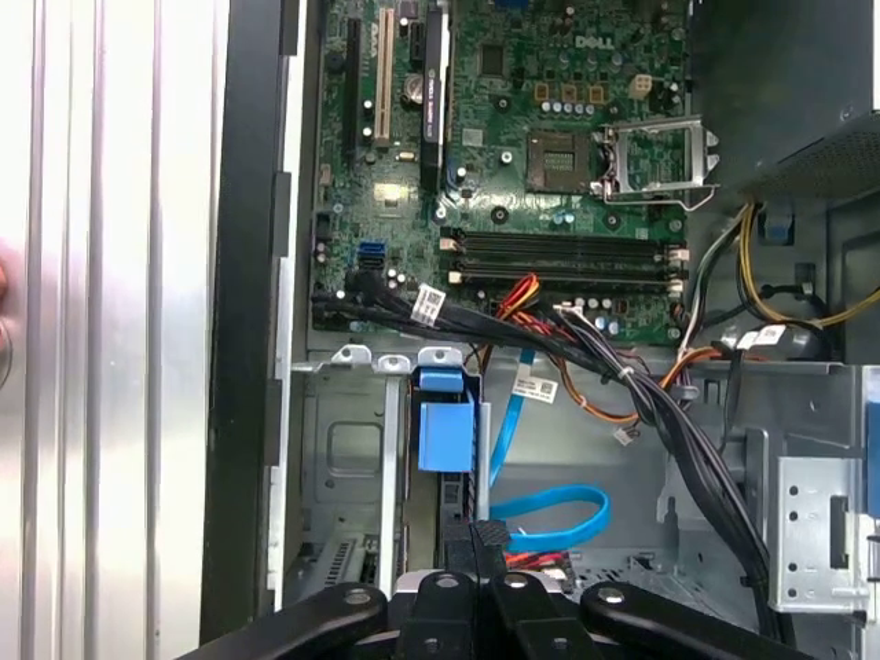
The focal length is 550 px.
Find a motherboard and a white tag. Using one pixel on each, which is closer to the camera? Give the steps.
Motherboard: at (477, 168), depth ≈ 35.7 cm
White tag: at (426, 310), depth ≈ 28.0 cm
Compare the depths: 28.0 < 35.7
Closer: white tag
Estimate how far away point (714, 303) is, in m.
0.37
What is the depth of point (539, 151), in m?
0.36
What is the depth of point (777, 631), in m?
0.23
